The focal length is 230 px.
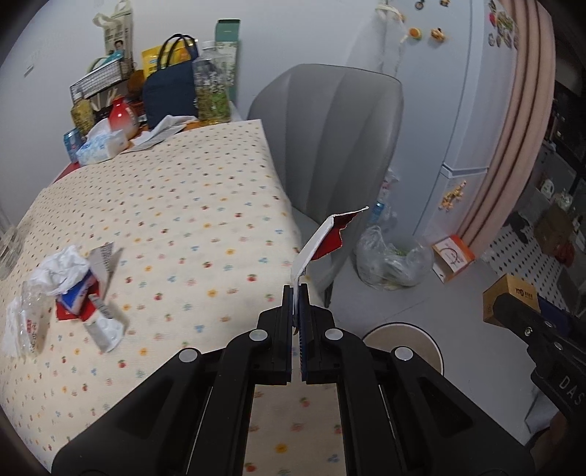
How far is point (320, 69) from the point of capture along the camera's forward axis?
0.531 metres

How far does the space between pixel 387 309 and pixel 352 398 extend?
1.022m

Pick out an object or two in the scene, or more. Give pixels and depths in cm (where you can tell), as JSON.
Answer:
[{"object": "clear plastic bottle", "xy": [30, 322]}, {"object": "tissue pack", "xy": [103, 144]}, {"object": "grey chair", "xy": [341, 146], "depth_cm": 53.4}]

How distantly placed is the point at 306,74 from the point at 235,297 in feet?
2.135

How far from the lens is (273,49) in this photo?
705 millimetres

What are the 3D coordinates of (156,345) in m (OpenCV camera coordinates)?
(-0.108, 0.088, 0.139)

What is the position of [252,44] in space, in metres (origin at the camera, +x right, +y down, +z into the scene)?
(-0.163, -0.774, 0.664)

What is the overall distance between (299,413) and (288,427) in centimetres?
1.3

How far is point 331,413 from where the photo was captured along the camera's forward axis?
0.371 ft

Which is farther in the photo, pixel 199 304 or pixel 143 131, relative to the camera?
pixel 143 131

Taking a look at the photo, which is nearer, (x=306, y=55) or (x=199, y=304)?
(x=199, y=304)

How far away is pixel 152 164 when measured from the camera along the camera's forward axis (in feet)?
1.155

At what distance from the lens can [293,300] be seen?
0.107 meters

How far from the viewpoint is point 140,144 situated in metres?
0.435

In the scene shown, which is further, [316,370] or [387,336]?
[387,336]

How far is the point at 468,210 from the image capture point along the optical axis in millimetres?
1020

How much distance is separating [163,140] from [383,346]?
0.786 meters

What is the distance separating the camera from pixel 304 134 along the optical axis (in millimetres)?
608
